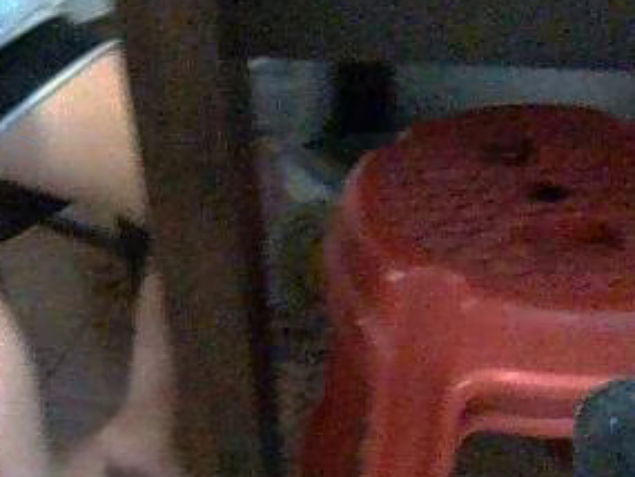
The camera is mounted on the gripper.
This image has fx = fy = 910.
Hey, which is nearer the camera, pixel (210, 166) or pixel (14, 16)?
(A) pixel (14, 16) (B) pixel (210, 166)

B

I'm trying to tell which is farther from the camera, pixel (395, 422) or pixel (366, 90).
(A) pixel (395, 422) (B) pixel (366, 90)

B

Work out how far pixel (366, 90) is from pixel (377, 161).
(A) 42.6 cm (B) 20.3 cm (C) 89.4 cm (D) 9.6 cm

A

